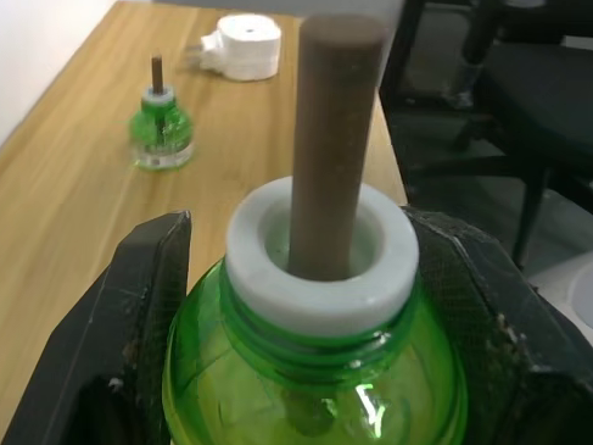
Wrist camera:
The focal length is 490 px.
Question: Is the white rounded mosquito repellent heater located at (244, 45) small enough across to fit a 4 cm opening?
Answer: No

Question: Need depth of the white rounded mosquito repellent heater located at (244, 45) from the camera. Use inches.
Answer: 16.7 in

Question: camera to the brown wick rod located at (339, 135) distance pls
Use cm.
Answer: 5.7 cm

